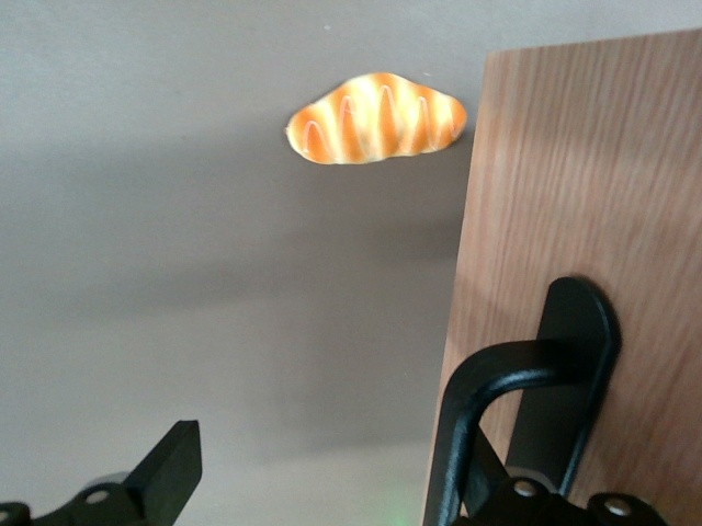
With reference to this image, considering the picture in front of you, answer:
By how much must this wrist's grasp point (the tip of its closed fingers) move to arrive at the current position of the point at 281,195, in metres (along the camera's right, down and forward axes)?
(-0.048, -0.114, 0.189)

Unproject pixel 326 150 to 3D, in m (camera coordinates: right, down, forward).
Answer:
(-0.021, -0.087, 0.311)

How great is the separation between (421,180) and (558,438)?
263 millimetres

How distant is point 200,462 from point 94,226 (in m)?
0.277

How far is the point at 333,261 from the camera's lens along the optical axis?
382 mm

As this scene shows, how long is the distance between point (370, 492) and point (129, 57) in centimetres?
50.5

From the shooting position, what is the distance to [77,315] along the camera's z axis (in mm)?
378

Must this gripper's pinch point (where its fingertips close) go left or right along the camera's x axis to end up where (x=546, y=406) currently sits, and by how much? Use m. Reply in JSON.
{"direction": "right", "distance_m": 0.074}

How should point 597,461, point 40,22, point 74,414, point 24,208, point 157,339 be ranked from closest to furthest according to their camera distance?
point 597,461 < point 40,22 < point 24,208 < point 157,339 < point 74,414

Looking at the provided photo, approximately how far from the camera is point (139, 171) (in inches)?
13.14

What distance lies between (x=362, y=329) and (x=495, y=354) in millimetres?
291

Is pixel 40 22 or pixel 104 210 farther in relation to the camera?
pixel 104 210

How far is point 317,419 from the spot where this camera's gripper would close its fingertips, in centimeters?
31.4

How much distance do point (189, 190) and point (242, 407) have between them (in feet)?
0.751

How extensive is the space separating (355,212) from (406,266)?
7.1 centimetres

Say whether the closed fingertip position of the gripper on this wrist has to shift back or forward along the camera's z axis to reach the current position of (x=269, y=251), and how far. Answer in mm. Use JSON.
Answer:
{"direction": "forward", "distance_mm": 208}

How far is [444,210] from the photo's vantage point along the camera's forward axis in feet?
1.226

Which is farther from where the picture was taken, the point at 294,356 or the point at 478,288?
the point at 294,356

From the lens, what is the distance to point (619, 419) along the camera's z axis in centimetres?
11.3

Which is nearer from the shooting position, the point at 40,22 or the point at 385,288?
the point at 40,22

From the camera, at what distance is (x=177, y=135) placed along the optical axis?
325 mm

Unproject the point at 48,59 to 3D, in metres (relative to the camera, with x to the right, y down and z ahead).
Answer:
(-0.214, -0.147, 0.297)

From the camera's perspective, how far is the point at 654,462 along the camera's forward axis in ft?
0.344

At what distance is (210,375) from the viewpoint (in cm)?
41.9

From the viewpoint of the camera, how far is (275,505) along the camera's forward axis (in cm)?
50.7

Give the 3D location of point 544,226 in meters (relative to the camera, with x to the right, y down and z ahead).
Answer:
(0.062, -0.014, 0.137)

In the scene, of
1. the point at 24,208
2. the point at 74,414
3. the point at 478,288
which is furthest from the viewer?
the point at 74,414
